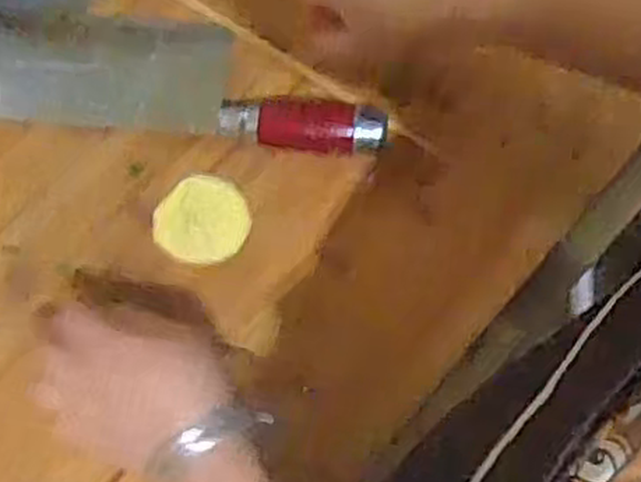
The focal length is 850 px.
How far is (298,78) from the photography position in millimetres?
586

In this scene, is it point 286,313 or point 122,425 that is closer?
point 122,425

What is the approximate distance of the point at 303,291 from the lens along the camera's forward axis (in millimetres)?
529

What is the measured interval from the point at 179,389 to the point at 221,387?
0.070 ft

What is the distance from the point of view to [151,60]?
1.934 feet

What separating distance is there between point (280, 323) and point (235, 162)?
113 millimetres

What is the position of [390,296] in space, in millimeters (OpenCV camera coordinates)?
(43, 35, 533)

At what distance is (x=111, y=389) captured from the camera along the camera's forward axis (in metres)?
0.42

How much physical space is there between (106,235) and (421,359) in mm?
214

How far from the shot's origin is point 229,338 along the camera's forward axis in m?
0.51

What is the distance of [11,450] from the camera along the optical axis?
482mm

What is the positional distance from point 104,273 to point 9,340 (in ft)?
0.23

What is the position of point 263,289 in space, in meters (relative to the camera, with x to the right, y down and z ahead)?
(-0.036, 0.031, 0.528)

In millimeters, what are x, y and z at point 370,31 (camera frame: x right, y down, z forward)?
(29, -124, 509)

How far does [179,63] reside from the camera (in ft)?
1.94

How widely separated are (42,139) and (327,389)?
25.1 cm

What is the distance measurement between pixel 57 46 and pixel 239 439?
1.068 feet

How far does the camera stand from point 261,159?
556 mm

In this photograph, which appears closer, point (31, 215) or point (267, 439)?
point (267, 439)

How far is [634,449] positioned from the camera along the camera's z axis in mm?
224
